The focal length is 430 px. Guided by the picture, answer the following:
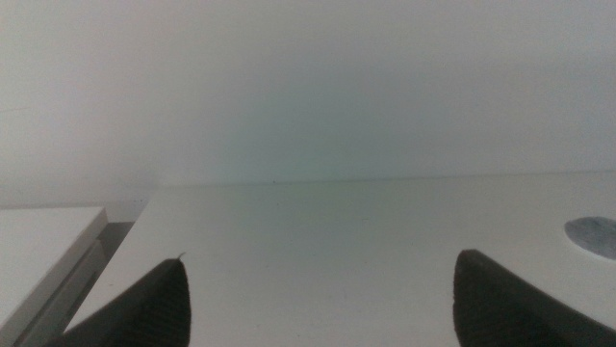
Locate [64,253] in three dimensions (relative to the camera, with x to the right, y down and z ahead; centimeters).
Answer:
(-28.3, 8.9, 49.8)

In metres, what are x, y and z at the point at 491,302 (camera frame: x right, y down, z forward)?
(0.039, 0.028, 0.097)

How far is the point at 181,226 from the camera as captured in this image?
1.801 ft

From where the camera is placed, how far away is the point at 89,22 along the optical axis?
1.842 ft

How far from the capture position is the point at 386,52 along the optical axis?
58.5 cm

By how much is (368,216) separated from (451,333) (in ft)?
0.687

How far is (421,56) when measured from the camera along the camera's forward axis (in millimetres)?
588

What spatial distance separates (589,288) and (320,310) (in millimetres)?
252

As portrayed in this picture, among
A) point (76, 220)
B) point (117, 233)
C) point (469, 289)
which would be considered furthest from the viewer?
point (117, 233)

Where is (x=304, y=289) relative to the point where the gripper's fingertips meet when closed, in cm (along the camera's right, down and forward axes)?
(-1.2, 8.2, 30.5)

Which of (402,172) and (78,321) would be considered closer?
(78,321)

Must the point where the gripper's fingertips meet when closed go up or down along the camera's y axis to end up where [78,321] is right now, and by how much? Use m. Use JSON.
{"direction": "down", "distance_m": 0.101}

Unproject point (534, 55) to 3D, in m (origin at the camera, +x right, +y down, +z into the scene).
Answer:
(0.299, -0.162, 0.591)

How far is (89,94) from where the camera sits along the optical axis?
599 mm

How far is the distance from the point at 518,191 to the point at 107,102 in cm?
58.0

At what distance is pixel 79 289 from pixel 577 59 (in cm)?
69.8

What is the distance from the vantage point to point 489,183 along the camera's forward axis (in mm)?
626

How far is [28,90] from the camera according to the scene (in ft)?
1.952

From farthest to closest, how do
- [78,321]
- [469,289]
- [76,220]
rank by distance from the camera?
[76,220], [78,321], [469,289]

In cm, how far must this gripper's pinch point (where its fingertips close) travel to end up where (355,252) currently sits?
36.9

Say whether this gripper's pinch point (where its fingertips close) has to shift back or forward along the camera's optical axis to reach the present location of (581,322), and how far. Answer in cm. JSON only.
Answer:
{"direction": "back", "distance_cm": 3.9}

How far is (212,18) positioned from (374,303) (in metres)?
0.403

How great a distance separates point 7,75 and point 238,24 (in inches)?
12.63

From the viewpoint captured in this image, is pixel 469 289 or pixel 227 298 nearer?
pixel 469 289

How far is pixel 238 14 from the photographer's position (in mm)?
562

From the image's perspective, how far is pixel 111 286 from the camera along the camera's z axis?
17.36 inches
